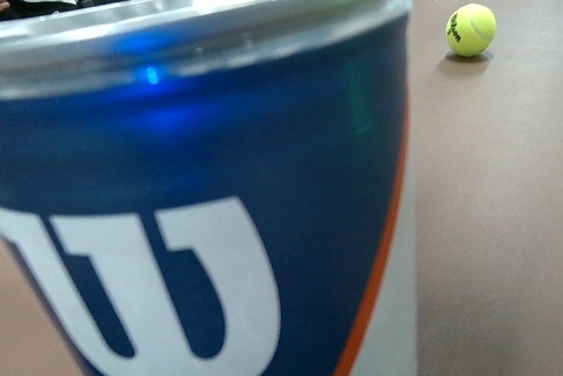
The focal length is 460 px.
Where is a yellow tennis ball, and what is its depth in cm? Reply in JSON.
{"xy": [472, 25], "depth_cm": 63.6}
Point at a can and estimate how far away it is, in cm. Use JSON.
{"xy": [185, 162], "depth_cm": 6.4}
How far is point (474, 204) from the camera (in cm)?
37.7
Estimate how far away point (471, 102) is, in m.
0.54
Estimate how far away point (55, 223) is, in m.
0.07
